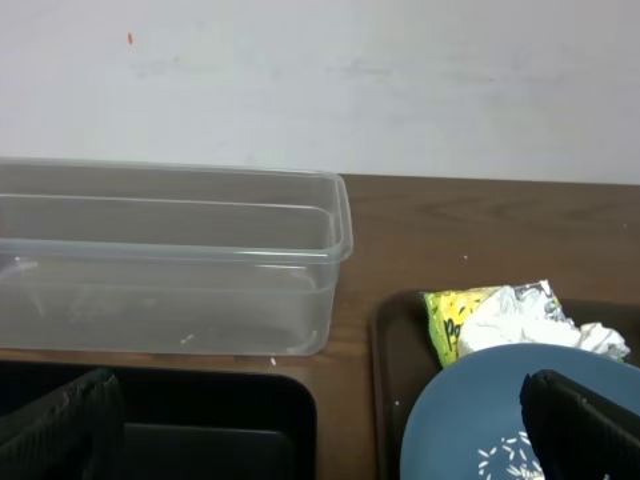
How far are the fingers' ends from the large round blue bowl @ 466,440?
A: 199 mm
B: 306 mm
C: 130 mm
D: 84 mm
Answer:
A
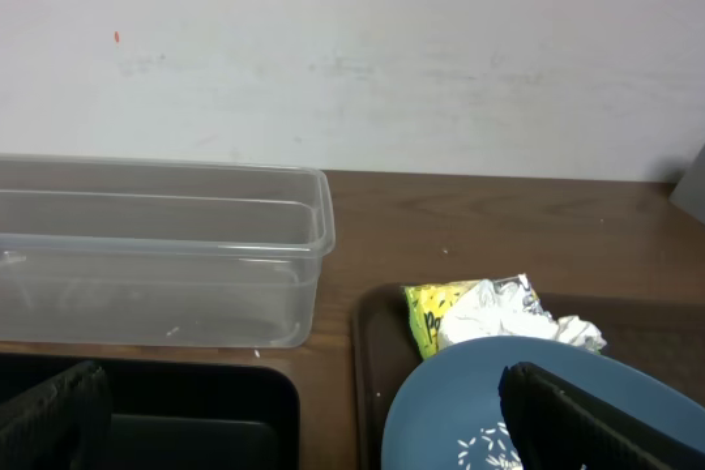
How far are the fingers' ends from the large blue bowl @ 441,432?
A: 90 mm
B: 196 mm
Answer:
B
